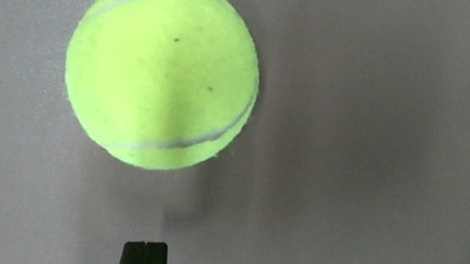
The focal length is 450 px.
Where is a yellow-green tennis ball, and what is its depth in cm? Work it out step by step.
Location: (162, 80)
Opposite edges: (65, 72), (257, 72)
Size in the image = 257 - 65 = 192 px
Actual size ≈ 6.5 cm
Depth = focal length * actual size / size in the image = 450 * 6.5 / 192 = 15.2 cm
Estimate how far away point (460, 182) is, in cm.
18.9
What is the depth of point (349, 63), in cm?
18.4
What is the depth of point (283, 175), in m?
0.190
